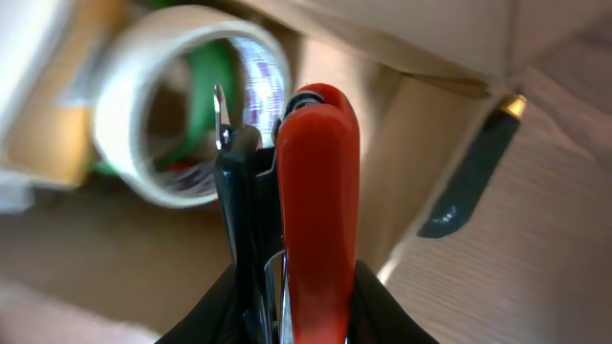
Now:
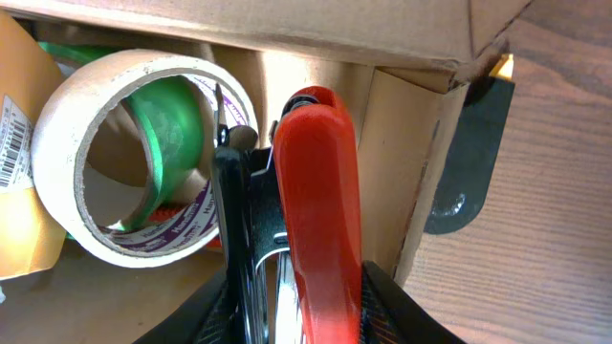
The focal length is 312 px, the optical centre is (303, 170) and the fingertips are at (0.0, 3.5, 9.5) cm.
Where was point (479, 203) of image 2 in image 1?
[465, 217]
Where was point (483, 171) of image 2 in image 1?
[475, 191]
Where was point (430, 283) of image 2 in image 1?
[404, 281]
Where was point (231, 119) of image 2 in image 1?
[268, 90]
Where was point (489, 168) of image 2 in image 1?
[480, 190]
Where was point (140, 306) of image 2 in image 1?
[147, 247]
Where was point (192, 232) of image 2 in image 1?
[209, 184]
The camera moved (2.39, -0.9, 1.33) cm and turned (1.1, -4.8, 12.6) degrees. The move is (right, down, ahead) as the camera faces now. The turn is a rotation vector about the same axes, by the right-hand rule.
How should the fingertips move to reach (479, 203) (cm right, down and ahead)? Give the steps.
In image 1: (465, 217)
Lens distortion: small
With the camera's turn undone = (465, 217) rotated by (-1.1, 4.8, -12.6) degrees = (507, 184)
Shift in x = 507 - 479 = 28 px
Pixels from centre = 507 - 303 = 204 px
Depth = (focal length · move right - pixels from centre · move ahead) / shift = (312 · 2.39 - 204 · 1.33) / 28 = (745.68 - 271.32) / 28 = 474.36 / 28 = 16.9 cm
Right of the camera = (x - centre x) · depth / focal length = (479 - 303) · 16.9 / 312 = 9.5 cm
Down from the camera = (y - centre y) · depth / focal length = (203 - 170) · 16.9 / 312 = 1.8 cm
From the fingertips = (right, down, depth) - fingertips = (9.5, 1.8, 16.9) - (0.0, 3.5, 9.5) = (9.5, -1.7, 7.4) cm
Would the fingertips close on that exact spot? no
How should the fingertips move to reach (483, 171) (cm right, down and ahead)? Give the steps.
In image 1: (475, 191)
Lens distortion: small
With the camera's turn undone = (475, 191) rotated by (-1.1, 4.8, -12.6) degrees = (512, 155)
Shift in x = 512 - 483 = 29 px
Pixels from centre = 512 - 303 = 209 px
Depth = (focal length · move right - pixels from centre · move ahead) / shift = (312 · 2.39 - 209 · 1.33) / 29 = (745.68 - 277.97) / 29 = 467.71 / 29 = 16.1 cm
Right of the camera = (x - centre x) · depth / focal length = (483 - 303) · 16.1 / 312 = 9.3 cm
Down from the camera = (y - centre y) · depth / focal length = (171 - 170) · 16.1 / 312 = 0.1 cm
From the fingertips = (right, down, depth) - fingertips = (9.3, 0.1, 16.1) - (0.0, 3.5, 9.5) = (9.3, -3.4, 6.6) cm
Would the fingertips close on that exact spot? no
